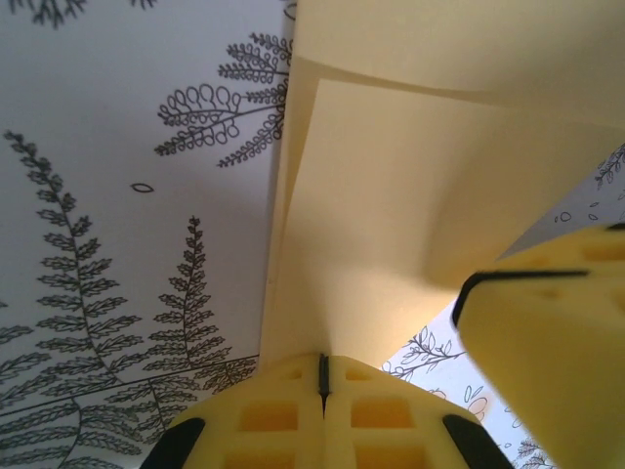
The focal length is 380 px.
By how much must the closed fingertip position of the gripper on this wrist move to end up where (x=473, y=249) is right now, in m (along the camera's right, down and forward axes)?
(0.039, -0.031, 0.006)

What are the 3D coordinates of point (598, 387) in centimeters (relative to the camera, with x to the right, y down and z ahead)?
(4.3, 2.3, 5.7)

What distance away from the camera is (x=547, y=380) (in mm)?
64

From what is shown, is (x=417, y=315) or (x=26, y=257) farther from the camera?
(x=417, y=315)

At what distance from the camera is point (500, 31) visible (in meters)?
0.080

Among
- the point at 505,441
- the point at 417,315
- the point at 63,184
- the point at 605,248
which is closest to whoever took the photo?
the point at 63,184

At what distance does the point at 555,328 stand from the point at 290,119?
57mm

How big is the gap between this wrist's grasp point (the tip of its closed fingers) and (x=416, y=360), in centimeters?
3.1

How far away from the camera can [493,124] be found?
8.8 cm

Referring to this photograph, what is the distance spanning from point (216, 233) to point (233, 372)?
0.034m

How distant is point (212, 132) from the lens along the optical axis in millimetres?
65

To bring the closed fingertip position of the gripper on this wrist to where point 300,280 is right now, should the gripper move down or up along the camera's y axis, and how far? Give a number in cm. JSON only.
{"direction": "up", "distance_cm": 2.4}

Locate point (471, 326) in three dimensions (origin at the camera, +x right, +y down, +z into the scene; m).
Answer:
(0.032, 0.019, 0.078)

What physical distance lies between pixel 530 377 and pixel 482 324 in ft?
0.040

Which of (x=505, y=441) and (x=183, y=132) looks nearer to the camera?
(x=183, y=132)

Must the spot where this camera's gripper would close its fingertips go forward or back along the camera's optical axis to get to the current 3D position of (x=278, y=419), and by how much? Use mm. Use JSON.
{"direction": "back", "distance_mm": 22}

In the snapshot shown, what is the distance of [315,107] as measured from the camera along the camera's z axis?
7.0 centimetres

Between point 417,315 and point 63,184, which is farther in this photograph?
point 417,315

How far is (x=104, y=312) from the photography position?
68mm

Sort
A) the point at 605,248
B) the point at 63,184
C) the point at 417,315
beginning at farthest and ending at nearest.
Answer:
1. the point at 417,315
2. the point at 605,248
3. the point at 63,184

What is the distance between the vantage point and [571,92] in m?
0.095

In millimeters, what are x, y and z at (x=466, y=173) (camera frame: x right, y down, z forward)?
(36, -15, 90)

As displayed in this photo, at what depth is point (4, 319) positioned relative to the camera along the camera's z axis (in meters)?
0.062

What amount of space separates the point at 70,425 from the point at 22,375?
15 millimetres

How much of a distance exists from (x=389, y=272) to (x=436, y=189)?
2.2 centimetres

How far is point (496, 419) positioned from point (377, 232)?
103 millimetres

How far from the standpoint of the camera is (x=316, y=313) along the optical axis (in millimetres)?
87
